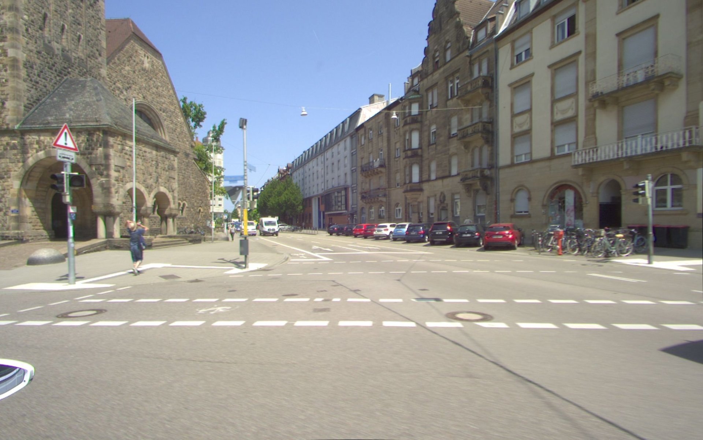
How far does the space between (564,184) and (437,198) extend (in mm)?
14170

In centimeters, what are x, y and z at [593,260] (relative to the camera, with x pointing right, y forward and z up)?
(1041, 1547, -141)

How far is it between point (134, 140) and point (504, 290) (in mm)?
18866

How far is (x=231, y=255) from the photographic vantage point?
61.4 ft

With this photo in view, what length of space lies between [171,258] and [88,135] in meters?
9.46

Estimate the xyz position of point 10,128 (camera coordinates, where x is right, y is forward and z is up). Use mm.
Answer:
(-19541, 20548, 5364)

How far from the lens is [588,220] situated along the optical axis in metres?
21.9

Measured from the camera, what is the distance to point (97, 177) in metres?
20.3

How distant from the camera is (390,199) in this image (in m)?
46.2

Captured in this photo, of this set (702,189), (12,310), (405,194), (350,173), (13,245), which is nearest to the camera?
(12,310)

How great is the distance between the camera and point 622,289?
8685 millimetres

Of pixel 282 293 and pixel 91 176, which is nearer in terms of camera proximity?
pixel 282 293

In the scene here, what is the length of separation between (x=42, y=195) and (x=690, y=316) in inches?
1157

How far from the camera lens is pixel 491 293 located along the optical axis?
8342mm

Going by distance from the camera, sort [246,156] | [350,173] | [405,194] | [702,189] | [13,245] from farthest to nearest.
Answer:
[350,173] → [405,194] → [13,245] → [702,189] → [246,156]

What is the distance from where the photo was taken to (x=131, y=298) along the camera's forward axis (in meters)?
8.45

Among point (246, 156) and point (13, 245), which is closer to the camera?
point (246, 156)

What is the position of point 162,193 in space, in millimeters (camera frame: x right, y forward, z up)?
(-13405, 25442, 2275)

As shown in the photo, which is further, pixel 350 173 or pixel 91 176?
pixel 350 173

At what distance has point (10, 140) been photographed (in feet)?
67.6

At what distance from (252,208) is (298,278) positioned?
457 cm

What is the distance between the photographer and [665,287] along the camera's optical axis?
30.3ft

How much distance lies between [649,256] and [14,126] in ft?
110
